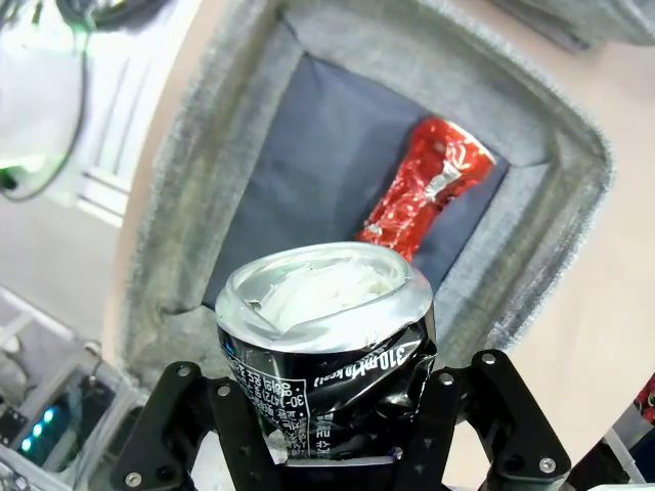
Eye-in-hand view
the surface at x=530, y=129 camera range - 22 centimeters.
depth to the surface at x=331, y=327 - 9 centimeters.
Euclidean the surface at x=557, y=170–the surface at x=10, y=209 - 173 centimeters.
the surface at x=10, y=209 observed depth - 114 centimeters.
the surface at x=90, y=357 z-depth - 126 centimeters.
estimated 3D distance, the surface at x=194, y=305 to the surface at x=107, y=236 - 111 centimeters.
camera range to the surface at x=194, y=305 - 28 centimeters.
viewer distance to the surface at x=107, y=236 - 116 centimeters.
